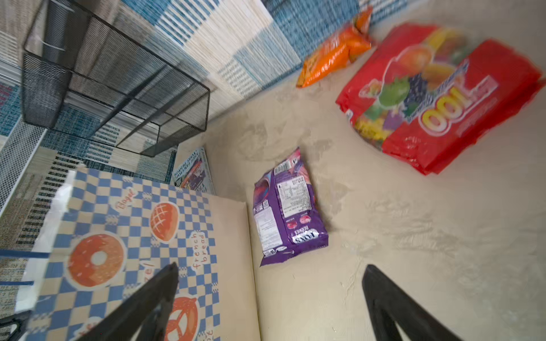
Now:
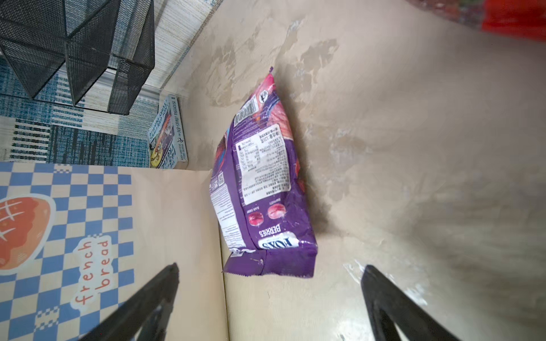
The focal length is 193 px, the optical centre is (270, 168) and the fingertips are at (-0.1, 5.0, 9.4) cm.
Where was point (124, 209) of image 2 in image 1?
[208, 218]
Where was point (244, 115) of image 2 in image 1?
[281, 169]
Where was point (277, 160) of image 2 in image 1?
[303, 194]
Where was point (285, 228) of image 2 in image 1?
[311, 227]
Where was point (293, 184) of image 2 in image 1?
[312, 206]
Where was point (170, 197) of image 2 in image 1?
[228, 216]
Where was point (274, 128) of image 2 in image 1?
[301, 177]
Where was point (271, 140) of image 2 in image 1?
[299, 183]
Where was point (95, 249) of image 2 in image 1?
[198, 238]
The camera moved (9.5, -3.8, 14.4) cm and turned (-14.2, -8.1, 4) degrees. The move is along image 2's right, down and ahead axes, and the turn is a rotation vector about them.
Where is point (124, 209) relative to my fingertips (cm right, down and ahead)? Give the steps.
In image 1: (208, 218)
Lens distortion: small
With the camera's turn undone = (208, 218) rotated by (14.2, 8.1, -4) degrees = (240, 171)
Shift in x = 240 − 124 = 116 px
Pixels from centre = 240 − 270 = -30 px
Depth = (focal length × move right − pixels from centre × move ahead) ÷ shift = (193 × 9.5 − (-30) × 14.4) ÷ 116 = (1833.5 − (-432)) ÷ 116 = 2265.5 ÷ 116 = 19.5 cm
Right of the camera ≈ -14.8 cm
Down from the camera ≈ 3.9 cm
From the fingertips = (right, down, depth) − fingertips = (-14.8, 3.9, 19.5) − (-0.1, 5.0, 9.4) = (-14.7, -1.1, 10.1) cm
Is that point where the fingertips would close? no
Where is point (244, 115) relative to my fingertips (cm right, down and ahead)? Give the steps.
In image 1: (281, 169)
Lens distortion: small
With the camera's turn undone = (281, 169) rotated by (14.2, 8.1, -4) degrees = (308, 118)
Shift in x = 308 − 244 = 64 px
Pixels from centre = 308 − 270 = 38 px
Depth = (focal length × move right − pixels from centre × move ahead) ÷ shift = (193 × 9.5 − 38 × 14.4) ÷ 64 = (1833.5 − 547.2) ÷ 64 = 1286.3 ÷ 64 = 20.1 cm
Right of the camera ≈ -2.7 cm
Down from the camera ≈ -5.1 cm
From the fingertips = (right, down, depth) − fingertips = (-2.7, -5.1, 20.1) − (-0.1, 5.0, 9.4) = (-2.6, -10.1, 10.7) cm
Is that point where the fingertips would close? no
